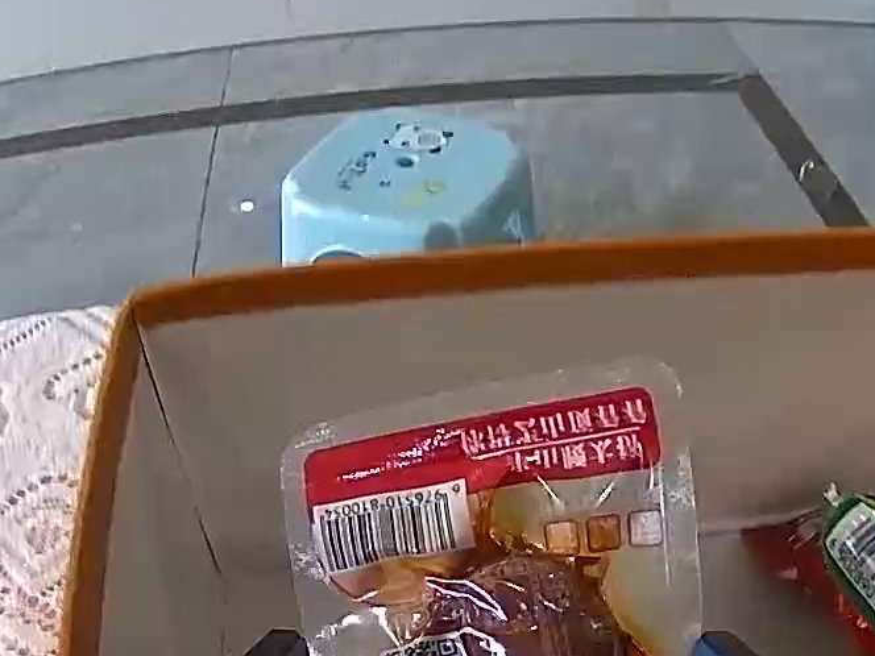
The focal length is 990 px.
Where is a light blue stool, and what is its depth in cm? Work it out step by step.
Position in the image: (414, 179)
Endpoints: (281, 193), (529, 169)
Size in pixels = √((529 - 281)² + (193 - 169)²) = 249 px
Physical size ≈ 23.9 cm
Depth = focal length × physical size / size in pixels = 990 × 23.9 / 249 = 95.0 cm
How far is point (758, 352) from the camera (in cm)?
24.6
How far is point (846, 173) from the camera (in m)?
1.216
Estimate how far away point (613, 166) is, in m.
1.207
